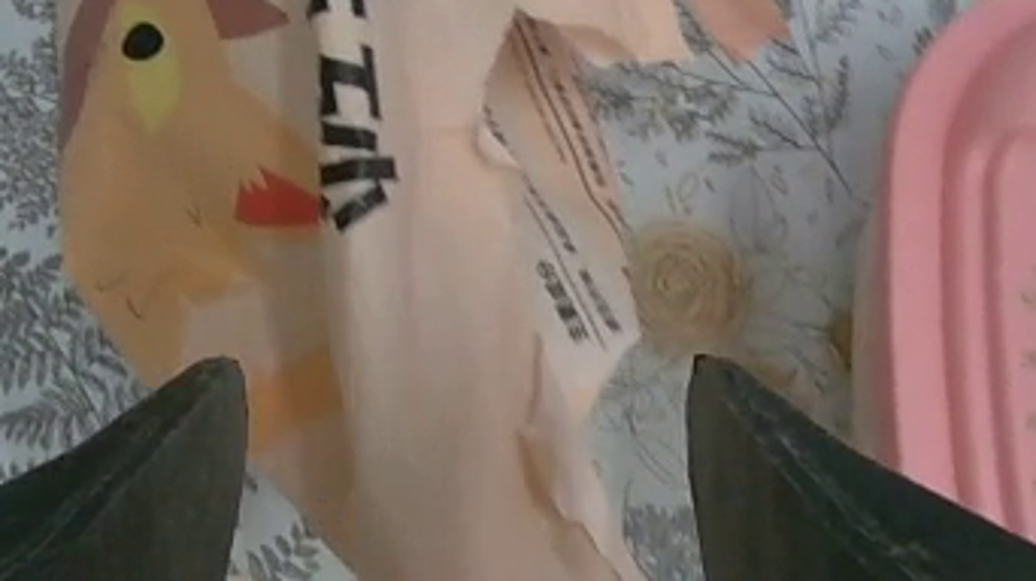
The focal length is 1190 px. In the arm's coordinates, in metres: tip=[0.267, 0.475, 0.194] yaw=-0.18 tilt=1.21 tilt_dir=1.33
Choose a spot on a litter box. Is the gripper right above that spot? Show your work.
Litter box: at (1016, 322)
Spot straight below the gripper: (431, 429)
Offset right in the image ≈ 0.128 m
Offset up in the image ≈ 0.033 m
Image right, in the arm's axes = (cos(yaw), sin(yaw)) = (cos(-0.18), sin(-0.18)) = (0.984, -0.179)
Image up, in the arm's axes = (-sin(yaw), cos(yaw)) = (0.179, 0.984)
Move = offset right × image right + offset up × image up = 0.128 × (0.984, -0.179) + 0.033 × (0.179, 0.984) = (0.132, 0.010) m
Target = tip + move = (0.267, 0.475) + (0.132, 0.010) = (0.399, 0.485) m
Length of the move = √(0.132² + 0.010²) = 0.132 m
Lined up (within 0.02 m)? 0.132 ≥ 0.02, so no
